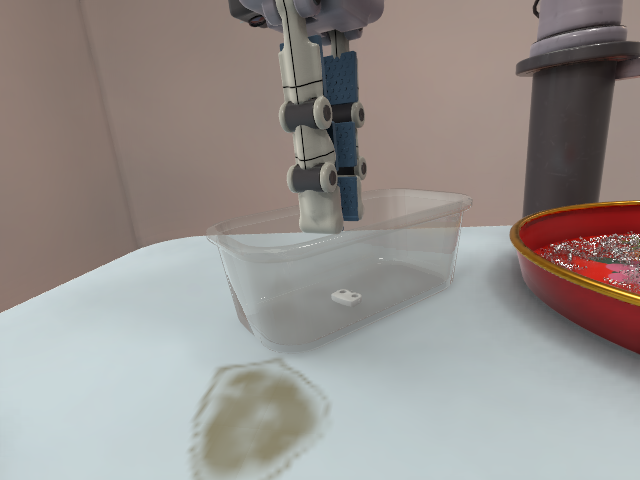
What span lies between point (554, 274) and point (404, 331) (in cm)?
8.2

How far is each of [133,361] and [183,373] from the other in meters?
0.035

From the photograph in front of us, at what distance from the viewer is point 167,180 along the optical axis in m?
2.399

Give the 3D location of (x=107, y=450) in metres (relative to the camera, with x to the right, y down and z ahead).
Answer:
(-0.079, 0.078, 0.132)

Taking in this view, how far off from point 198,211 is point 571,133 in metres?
2.228

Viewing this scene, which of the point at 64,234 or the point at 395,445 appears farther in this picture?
the point at 64,234

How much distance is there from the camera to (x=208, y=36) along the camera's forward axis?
6.818 ft

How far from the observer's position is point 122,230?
245.5cm

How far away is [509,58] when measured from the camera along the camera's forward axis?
71.84 inches

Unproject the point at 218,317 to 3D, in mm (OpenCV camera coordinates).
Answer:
(-65, 50, 227)

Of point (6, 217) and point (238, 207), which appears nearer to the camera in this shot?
point (6, 217)

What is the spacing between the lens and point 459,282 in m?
0.246

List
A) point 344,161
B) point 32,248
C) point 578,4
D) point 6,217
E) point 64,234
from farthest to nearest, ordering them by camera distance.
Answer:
point 64,234 → point 32,248 → point 6,217 → point 578,4 → point 344,161

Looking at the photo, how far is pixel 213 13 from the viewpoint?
2.036 m

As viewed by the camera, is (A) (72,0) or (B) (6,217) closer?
(B) (6,217)

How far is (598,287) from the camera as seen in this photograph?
0.158 m

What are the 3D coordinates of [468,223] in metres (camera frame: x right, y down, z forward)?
(0.884, -0.098, 2.102)

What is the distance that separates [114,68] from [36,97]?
0.529 m

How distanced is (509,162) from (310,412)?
216.8 cm

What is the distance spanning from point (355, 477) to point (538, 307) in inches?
5.97

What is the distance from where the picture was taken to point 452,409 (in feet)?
0.447

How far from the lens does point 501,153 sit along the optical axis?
6.430 ft

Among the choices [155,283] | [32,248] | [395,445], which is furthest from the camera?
[32,248]
